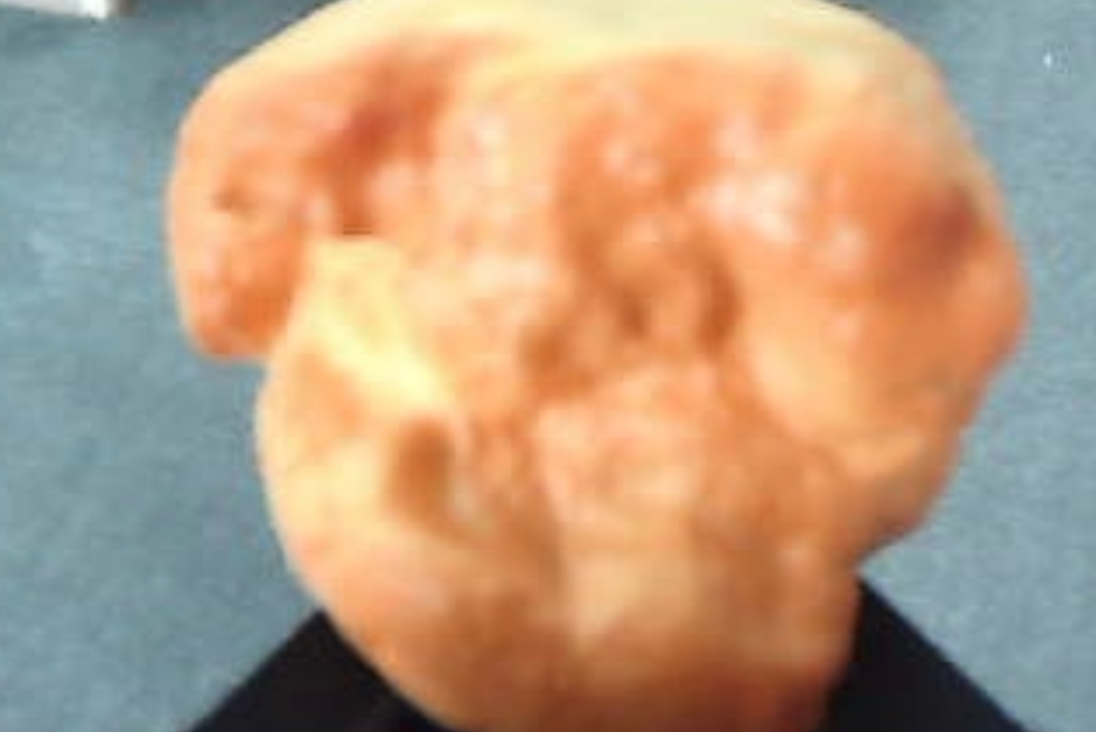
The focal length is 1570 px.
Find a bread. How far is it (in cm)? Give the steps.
Position in the image: (618, 264)
Edge pixels: (183, 132), (921, 511)
Apparent size = √((921 − 183)² + (511 − 132)²) = 830 px
True size ≈ 4.4 cm
Depth = focal length × true size / apparent size = 1570 × 4.4 / 830 = 8.3 cm
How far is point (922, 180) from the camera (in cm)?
8.1
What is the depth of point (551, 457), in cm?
7.8
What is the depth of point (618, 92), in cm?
8.3
